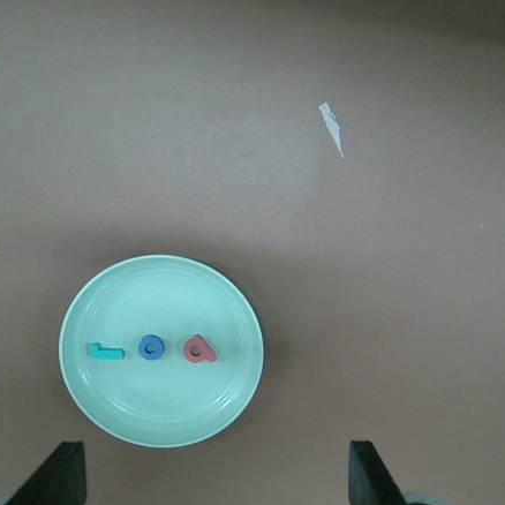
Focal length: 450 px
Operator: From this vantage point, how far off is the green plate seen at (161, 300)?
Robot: 45.0 centimetres
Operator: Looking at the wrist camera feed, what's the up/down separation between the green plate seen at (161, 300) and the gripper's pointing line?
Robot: 1.8 centimetres up
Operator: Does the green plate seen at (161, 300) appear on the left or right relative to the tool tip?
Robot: left
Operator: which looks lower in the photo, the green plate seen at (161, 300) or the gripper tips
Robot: the gripper tips
